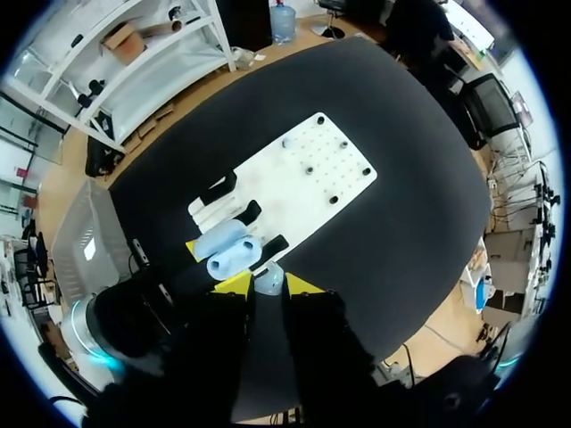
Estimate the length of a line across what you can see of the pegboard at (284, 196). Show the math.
Real span ≈ 15.8 cm
Edges: (253, 156), (313, 233)
Span in pixels = √((313 - 253)² + (233 - 156)²) = 98 px
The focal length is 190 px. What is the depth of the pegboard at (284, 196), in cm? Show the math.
Depth = focal length · real span / span in pixels = 190 · 15.8 / 98 = 30.6 cm
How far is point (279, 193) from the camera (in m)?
0.295
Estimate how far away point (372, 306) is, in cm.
26.5
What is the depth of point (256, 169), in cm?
30.2
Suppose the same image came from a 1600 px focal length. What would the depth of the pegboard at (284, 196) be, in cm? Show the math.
Depth = focal length · real span / span in pixels = 1600 · 15.8 / 98 = 258.0 cm
